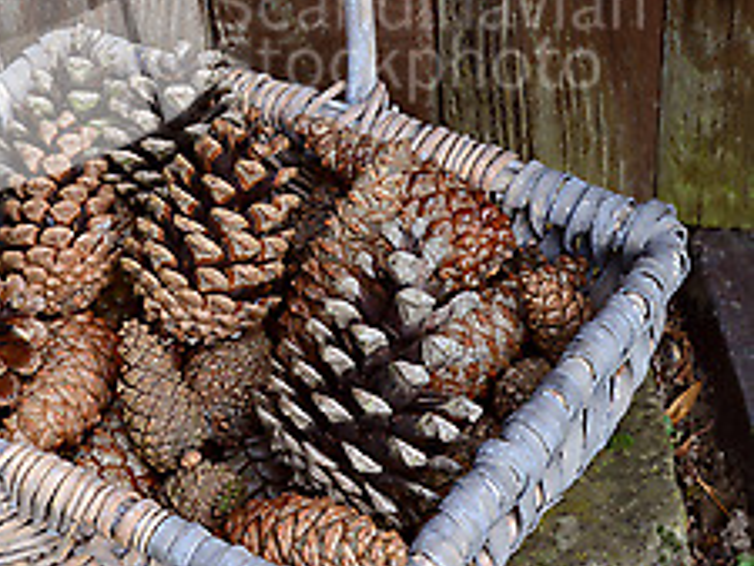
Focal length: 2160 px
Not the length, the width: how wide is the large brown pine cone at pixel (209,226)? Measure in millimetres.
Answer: 75 millimetres wide.
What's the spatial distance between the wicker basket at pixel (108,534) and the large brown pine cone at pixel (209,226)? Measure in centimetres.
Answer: roughly 18.9 centimetres
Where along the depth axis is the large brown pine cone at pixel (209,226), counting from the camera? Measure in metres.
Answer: 1.032 metres.
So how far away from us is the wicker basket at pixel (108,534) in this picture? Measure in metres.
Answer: 0.884 metres from the camera.
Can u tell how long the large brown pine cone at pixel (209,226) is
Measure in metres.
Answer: 0.109 metres or so.
